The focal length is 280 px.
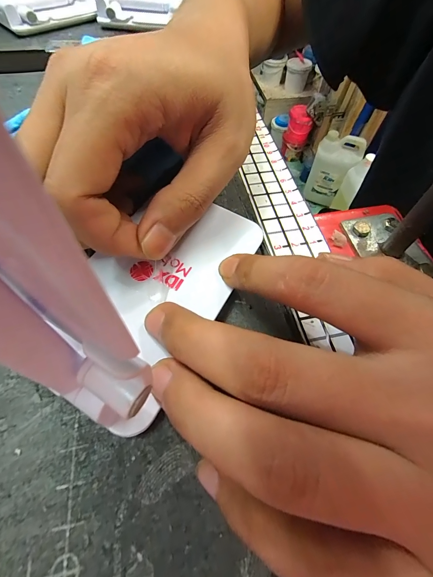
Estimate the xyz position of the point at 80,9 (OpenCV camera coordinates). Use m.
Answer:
(-0.153, -0.318, 0.272)

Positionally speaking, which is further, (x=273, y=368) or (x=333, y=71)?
(x=333, y=71)

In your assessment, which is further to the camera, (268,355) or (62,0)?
(62,0)

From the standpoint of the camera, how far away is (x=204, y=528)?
9.7 centimetres

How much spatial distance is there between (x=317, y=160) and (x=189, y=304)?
117.3 cm

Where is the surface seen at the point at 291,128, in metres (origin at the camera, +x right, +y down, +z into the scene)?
(0.361, -0.779, 1.230)

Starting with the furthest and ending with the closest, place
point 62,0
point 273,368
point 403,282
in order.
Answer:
1. point 62,0
2. point 403,282
3. point 273,368

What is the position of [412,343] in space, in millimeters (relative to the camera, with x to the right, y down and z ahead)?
(55, 14, 80)

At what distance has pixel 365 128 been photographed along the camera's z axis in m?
0.987

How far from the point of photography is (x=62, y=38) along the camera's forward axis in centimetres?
26.2

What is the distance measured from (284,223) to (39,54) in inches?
12.04

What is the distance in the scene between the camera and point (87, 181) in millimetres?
89

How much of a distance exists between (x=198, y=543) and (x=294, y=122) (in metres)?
1.449

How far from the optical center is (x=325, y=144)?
1.021 metres

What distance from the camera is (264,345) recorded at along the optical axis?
83 millimetres

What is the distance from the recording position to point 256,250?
137mm

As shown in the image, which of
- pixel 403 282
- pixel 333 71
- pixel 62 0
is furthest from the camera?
pixel 62 0

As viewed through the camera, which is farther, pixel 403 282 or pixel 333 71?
pixel 333 71

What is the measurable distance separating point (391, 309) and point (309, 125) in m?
1.408

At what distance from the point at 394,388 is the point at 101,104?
0.389 ft

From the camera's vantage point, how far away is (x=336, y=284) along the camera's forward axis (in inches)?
3.33

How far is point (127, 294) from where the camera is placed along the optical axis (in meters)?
0.124

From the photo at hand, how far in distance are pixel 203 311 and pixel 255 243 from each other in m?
0.045
